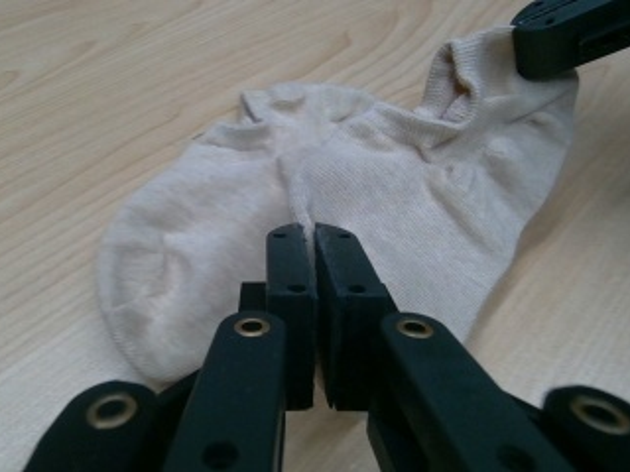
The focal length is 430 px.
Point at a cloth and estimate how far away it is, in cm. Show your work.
Location: (430, 177)
Endpoints: (98, 281), (559, 162)
Size in pixels = √((559 - 98)² + (281 - 162)²) = 476 px
True size ≈ 19.2 cm
Distance from the camera = focal length · true size / size in pixels = 430 · 19.2 / 476 = 17.3 cm
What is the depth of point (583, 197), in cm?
20.3
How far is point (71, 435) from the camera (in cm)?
5.4
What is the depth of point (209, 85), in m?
0.25
